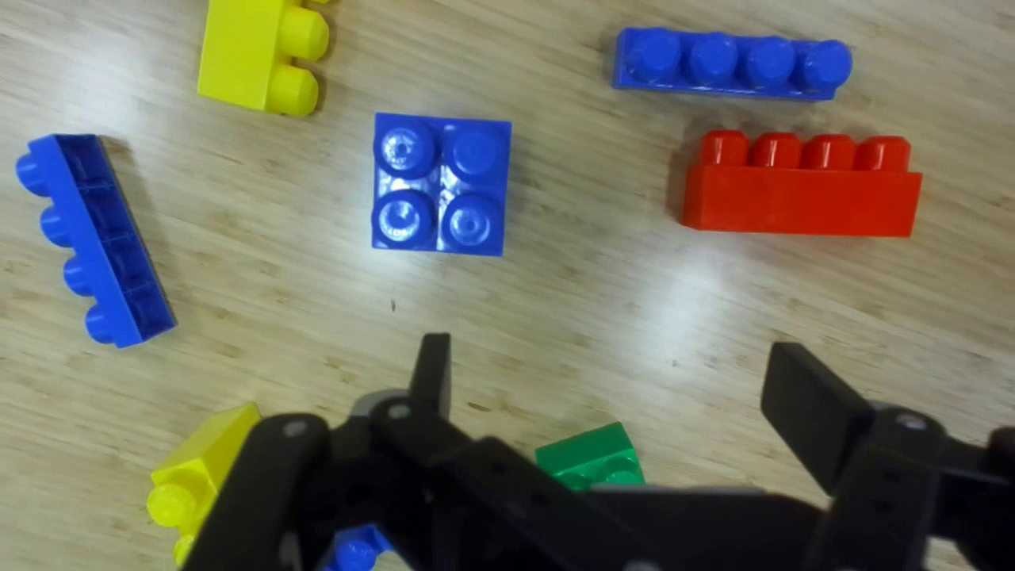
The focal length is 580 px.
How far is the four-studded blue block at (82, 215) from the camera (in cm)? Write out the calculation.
Actual size ≈ 12.5 cm
Endpoints: (49, 136), (138, 343)
Size in the image = √((138 - 49)² + (343 - 136)²) = 225 px
Depth = focal length · actual size / size in the image = 580 · 12.5 / 225 = 32.2 cm
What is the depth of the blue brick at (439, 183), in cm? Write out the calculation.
Actual size ≈ 6.1 cm
Endpoints: (435, 250), (443, 118)
Size in the image = √((443 - 435)² + (250 - 118)²) = 132 px
Depth = focal length · actual size / size in the image = 580 · 6.1 / 132 = 26.8 cm
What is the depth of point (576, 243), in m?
0.38
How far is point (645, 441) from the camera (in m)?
0.41
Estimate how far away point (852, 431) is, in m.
0.12
